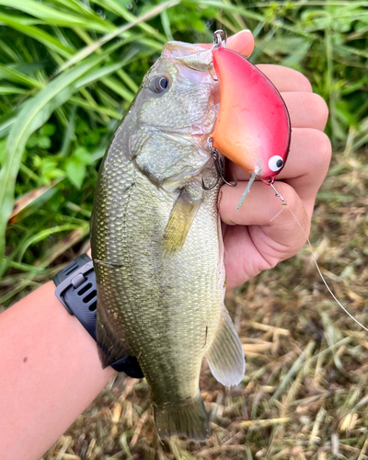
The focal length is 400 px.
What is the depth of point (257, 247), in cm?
20.8
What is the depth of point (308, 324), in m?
0.264
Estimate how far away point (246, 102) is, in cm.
13.9
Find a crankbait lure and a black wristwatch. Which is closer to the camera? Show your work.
Crankbait lure: pixel (249, 117), depth: about 14.0 cm
Black wristwatch: pixel (86, 303), depth: about 20.7 cm
Depths: 14.0 < 20.7
Closer: crankbait lure
